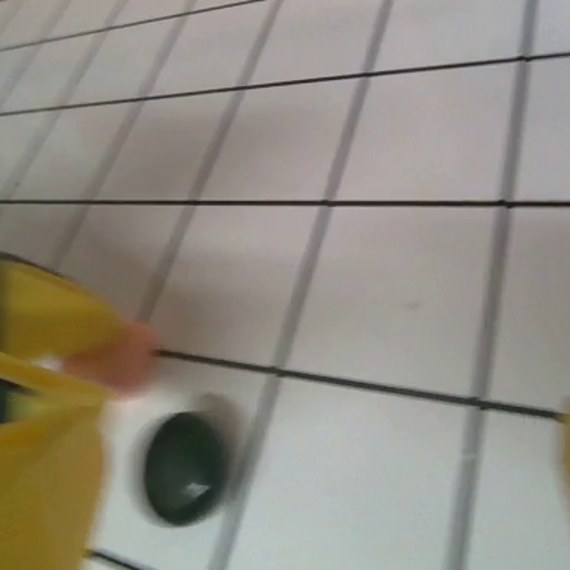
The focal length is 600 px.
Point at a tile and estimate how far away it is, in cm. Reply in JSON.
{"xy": [393, 306], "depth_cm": 29.2}
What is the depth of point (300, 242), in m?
0.338
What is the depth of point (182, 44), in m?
0.506
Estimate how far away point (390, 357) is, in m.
0.279
